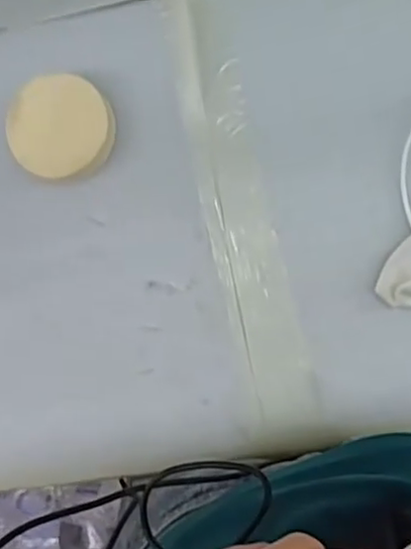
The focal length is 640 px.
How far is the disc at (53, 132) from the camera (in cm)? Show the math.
Opposite edges: (5, 126), (115, 126)
Physical size ≈ 6.7 cm
Apparent size = 115 - 5 = 110 px
Depth = focal length · physical size / apparent size = 640 · 6.7 / 110 = 39.0 cm
